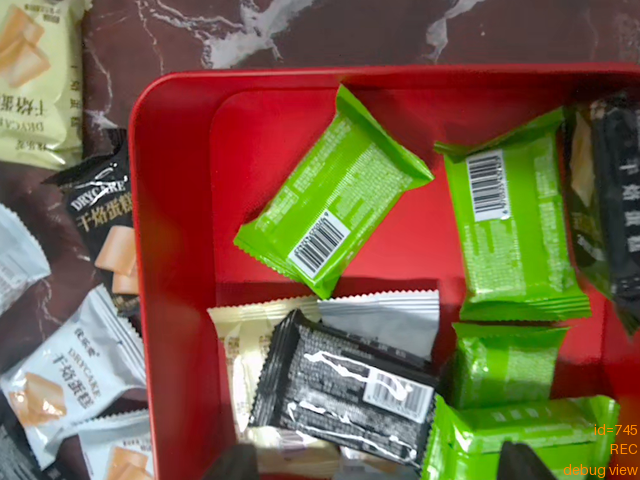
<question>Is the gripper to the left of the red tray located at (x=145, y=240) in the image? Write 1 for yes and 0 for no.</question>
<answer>0</answer>
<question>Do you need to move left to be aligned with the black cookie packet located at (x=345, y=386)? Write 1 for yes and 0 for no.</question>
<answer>1</answer>
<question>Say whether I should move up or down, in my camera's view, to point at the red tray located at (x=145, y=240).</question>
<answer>up</answer>
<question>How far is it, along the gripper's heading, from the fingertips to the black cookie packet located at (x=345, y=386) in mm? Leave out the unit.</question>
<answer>73</answer>
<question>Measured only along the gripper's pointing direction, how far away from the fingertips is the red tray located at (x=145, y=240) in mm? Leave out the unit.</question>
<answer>75</answer>
